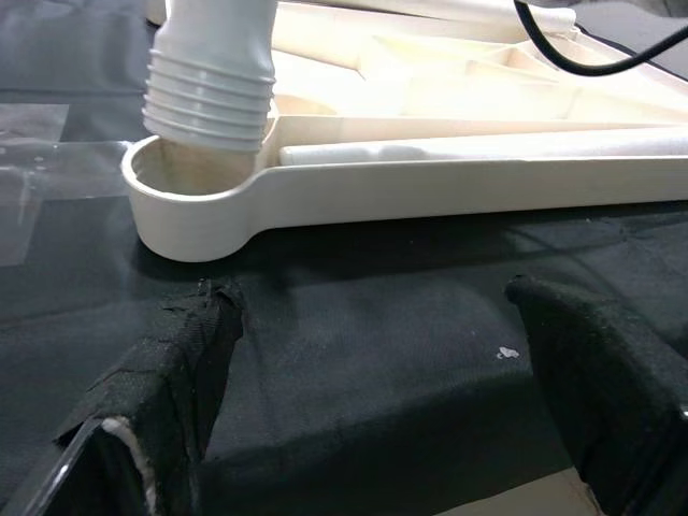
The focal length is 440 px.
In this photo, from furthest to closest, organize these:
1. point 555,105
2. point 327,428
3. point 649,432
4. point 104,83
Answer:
point 555,105 → point 104,83 → point 327,428 → point 649,432

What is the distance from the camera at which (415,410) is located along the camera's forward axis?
6.07 inches

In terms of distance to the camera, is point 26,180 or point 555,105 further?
point 555,105

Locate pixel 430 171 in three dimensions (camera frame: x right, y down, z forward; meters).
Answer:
(0.041, -0.043, 0.219)

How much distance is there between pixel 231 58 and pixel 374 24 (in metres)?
0.332

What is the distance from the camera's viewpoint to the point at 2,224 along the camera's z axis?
182 millimetres

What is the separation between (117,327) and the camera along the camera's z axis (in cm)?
15.3

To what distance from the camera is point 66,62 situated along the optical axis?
0.992 ft

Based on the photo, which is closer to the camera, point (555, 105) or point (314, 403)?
point (314, 403)

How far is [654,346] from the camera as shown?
68 mm

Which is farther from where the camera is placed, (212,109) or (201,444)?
(212,109)

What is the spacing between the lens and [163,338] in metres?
0.073

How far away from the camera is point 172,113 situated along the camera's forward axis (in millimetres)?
164

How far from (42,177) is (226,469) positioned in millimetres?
168

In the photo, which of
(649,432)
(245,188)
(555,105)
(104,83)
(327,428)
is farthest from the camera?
(555,105)

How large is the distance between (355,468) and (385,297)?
6.9 centimetres

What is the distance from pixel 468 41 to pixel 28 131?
0.386 m

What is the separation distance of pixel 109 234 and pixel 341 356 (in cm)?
11.2

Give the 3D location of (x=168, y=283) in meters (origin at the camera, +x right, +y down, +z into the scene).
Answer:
(-0.071, 0.010, 0.173)

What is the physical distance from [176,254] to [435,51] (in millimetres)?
305

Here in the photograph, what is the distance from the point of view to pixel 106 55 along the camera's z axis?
1.055 feet

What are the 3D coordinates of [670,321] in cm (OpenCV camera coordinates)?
(15.4, 3.1, 20.8)

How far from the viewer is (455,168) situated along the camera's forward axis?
0.737ft
